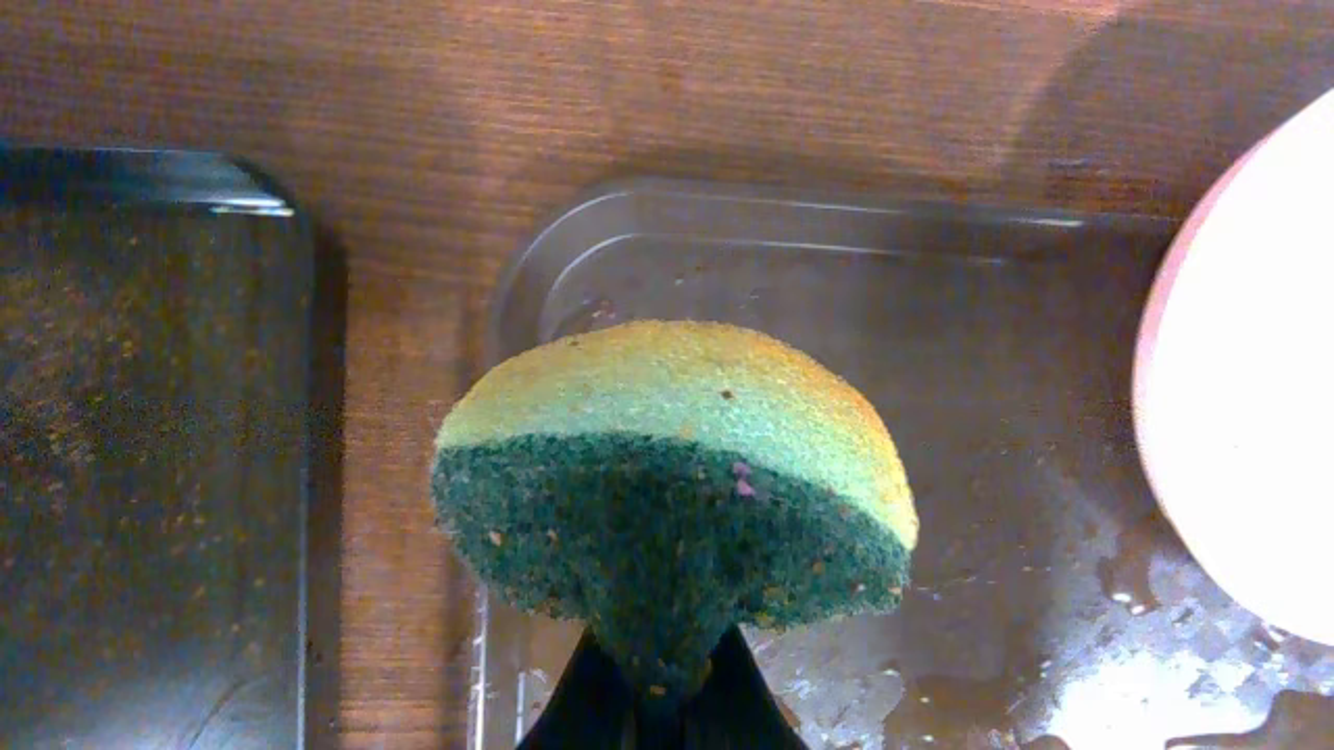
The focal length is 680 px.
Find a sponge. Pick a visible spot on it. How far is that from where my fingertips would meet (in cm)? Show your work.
Where the fingertips would meet: at (662, 616), depth ≈ 9.5 cm
Sponge: at (668, 501), depth ≈ 7.2 cm
Ahead = object depth - fingertip depth = 7.2 - 9.5 = -2.3 cm
Right of the fingertips ≈ 0.1 cm
Down from the fingertips ≈ -2.1 cm
Distance = √(ahead² + right² + down²) = √((-2.3)² + 0.1² + (-2.1)²) = 3.1 cm
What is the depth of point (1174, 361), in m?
0.209
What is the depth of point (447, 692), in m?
0.220
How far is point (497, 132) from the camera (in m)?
0.217
